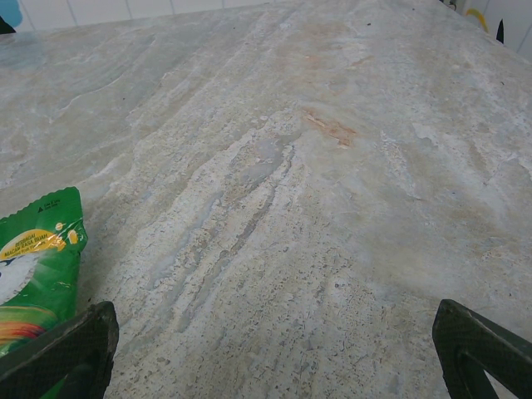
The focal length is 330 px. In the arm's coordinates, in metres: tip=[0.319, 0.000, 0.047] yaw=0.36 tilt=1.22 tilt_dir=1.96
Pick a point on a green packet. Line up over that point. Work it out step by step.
Green packet: pixel (33, 266)
Where the gripper would land: (284, 364)
Offset right in the image ≈ -0.101 m
Offset up in the image ≈ 0.032 m
Image right, in the arm's axes = (cos(yaw), sin(yaw)) = (cos(0.36), sin(0.36)) = (0.936, 0.352)
Image up, in the arm's axes = (-sin(yaw), cos(yaw)) = (-0.352, 0.936)
Move = offset right × image right + offset up × image up = -0.101 × (0.936, 0.352) + 0.032 × (-0.352, 0.936) = (-0.106, -0.006) m
New position = tip + move = (0.319, 0.000) + (-0.106, -0.006) = (0.213, -0.006) m
Distance to move = √((-0.106)² + (-0.006)²) = 0.106 m
Lined up to begin with (within 0.02 m)? 0.106 ≥ 0.02, so no
